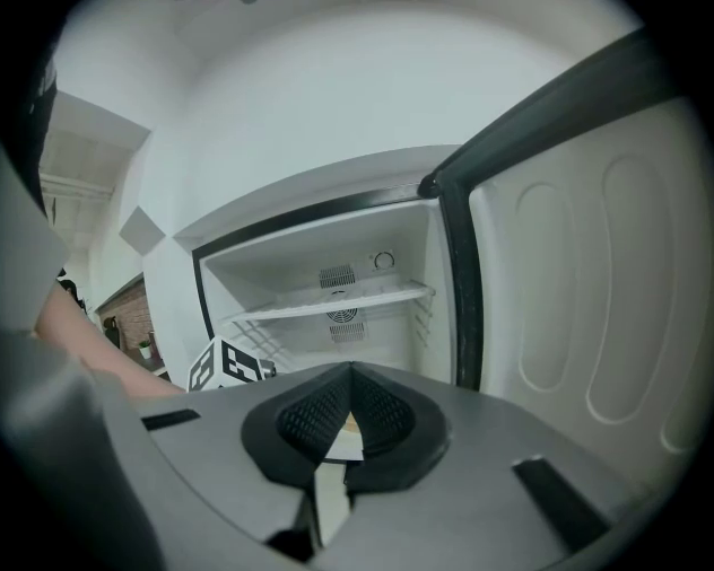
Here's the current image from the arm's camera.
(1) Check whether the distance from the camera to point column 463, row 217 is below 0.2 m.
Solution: Yes.
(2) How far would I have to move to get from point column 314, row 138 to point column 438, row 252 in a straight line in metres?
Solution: ~0.524 m.
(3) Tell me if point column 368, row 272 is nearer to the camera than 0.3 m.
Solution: No.
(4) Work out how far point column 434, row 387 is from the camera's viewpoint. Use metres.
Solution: ~0.074 m.
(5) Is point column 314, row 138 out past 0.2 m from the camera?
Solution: Yes.
